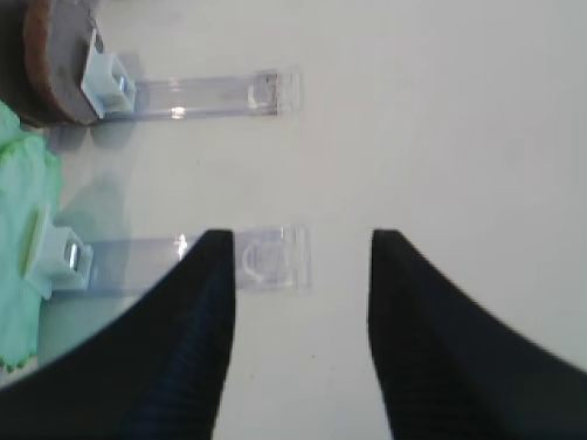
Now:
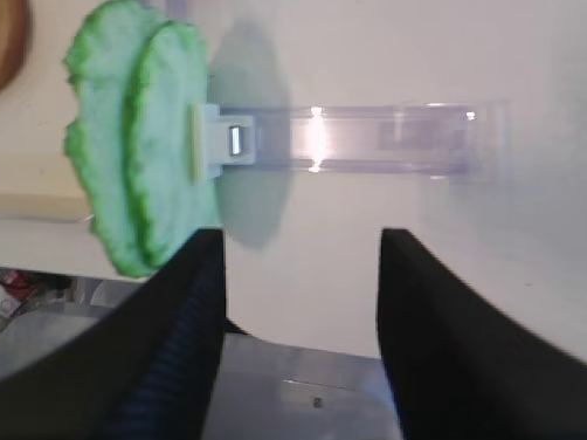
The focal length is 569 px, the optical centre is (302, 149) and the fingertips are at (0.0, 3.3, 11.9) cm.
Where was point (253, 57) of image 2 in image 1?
[103, 205]
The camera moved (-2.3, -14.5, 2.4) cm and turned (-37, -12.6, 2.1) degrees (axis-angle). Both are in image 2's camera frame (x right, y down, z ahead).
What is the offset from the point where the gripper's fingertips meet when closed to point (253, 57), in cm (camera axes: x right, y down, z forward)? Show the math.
Match in image 1: (103, 205)
Lens distortion: small
With the camera's turn undone = (103, 205) rotated by (37, 12.6, -2.1) degrees = (215, -185)
Shift in y = -185 - 57 = -242 px
Pixels from centre = -185 - 149 = -334 px
Depth = (focal length * move down - pixels from centre * move ahead) / shift = (569 * (-14.5) - (-334) * 2.4) / (-242) = (-8250.5 - (-801.6)) / (-242) = -7448.9 / (-242) = 30.8 cm
Right of the camera = (x - centre x) * depth / focal length = (253 - 302) * 30.8 / 569 = -2.7 cm
Down from the camera = (y - centre y) * depth / focal length = (57 - 149) * 30.8 / 569 = -5.0 cm
From the fingertips = (right, down, depth) - fingertips = (-2.7, -5.0, 30.8) - (0.0, 3.3, 11.9) = (-2.7, -8.3, 18.9) cm
If I closed now, would that point be between the fingertips? no
